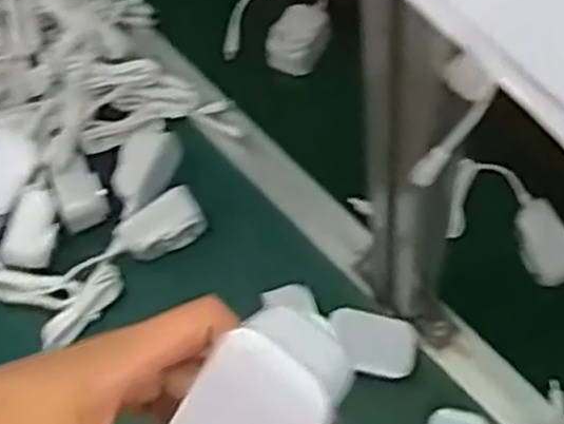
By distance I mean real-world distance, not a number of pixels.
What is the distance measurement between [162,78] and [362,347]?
0.316m

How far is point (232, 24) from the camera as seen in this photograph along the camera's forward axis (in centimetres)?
82.1

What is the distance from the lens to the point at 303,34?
790 mm

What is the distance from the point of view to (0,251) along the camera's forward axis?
0.722 metres

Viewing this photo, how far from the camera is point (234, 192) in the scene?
0.780 meters

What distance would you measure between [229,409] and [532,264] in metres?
0.450

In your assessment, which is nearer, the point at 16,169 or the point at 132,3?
the point at 16,169

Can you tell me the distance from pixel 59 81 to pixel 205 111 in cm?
13.2

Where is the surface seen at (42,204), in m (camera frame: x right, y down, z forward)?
(-0.202, -0.008, 0.728)

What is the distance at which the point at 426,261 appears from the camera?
0.635 metres

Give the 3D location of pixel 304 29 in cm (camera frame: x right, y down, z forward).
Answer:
(2.1, -17.8, 79.1)

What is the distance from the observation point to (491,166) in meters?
0.728

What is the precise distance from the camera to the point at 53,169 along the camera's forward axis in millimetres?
732

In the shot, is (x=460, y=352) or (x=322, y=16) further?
(x=322, y=16)

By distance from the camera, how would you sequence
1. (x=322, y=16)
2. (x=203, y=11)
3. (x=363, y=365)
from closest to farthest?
1. (x=363, y=365)
2. (x=322, y=16)
3. (x=203, y=11)

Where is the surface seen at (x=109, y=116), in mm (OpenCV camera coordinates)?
(-156, -88, 767)

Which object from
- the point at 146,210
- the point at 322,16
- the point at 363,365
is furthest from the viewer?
the point at 322,16

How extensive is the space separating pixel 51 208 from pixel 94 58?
14.9cm

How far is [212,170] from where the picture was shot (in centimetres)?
79.5

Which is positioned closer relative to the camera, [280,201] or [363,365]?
[363,365]

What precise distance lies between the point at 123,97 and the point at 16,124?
0.095m

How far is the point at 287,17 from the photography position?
0.797 meters

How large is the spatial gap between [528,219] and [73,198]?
15.33 inches
